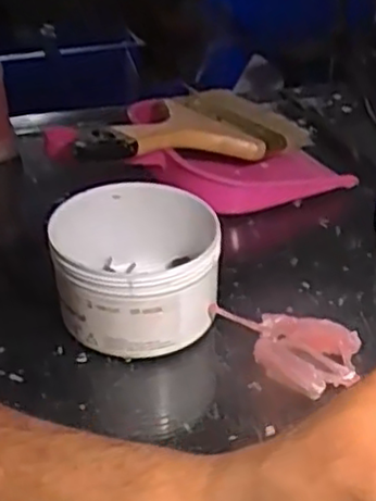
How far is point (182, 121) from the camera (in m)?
0.542
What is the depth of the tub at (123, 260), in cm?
43.2
